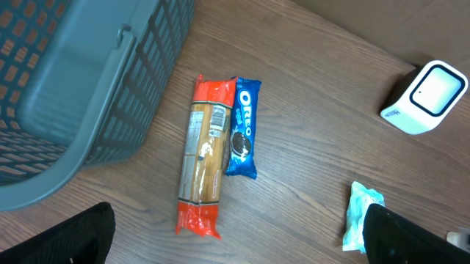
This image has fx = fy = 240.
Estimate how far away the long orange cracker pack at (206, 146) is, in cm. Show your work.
Physical size: about 27.3 cm
Edges: (197, 233), (213, 81)
Size in pixels = sqrt((213 - 197)^2 + (233 - 81)^2) = 153 px
Distance = focal length * physical size / size in pixels = 240 * 27.3 / 153 = 42.8 cm
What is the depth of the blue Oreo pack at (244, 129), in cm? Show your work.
Physical size: about 18.3 cm
Edges: (241, 174), (249, 80)
Size in pixels = sqrt((249 - 241)^2 + (174 - 80)^2) = 94 px
Distance = focal length * physical size / size in pixels = 240 * 18.3 / 94 = 46.7 cm
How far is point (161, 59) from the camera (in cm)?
35.7
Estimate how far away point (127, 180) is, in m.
0.452
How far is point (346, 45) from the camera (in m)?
0.534
